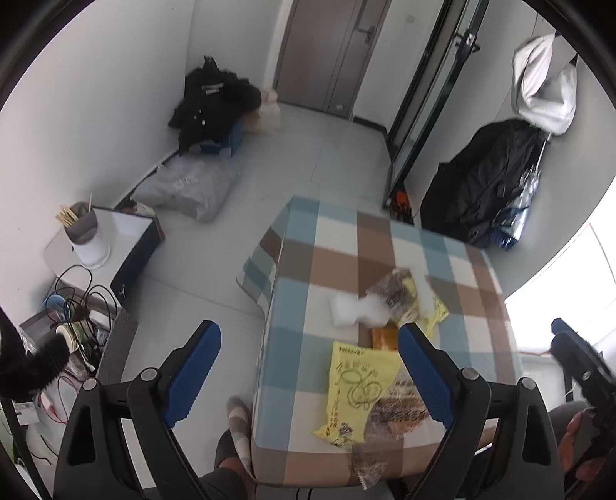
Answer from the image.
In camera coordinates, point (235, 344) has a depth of 624 mm.
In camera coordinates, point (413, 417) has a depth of 201 mm.
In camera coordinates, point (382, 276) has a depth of 320 mm.
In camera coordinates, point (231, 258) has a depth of 786 mm.
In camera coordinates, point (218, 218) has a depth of 880 mm.
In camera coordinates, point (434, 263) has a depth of 365 mm.
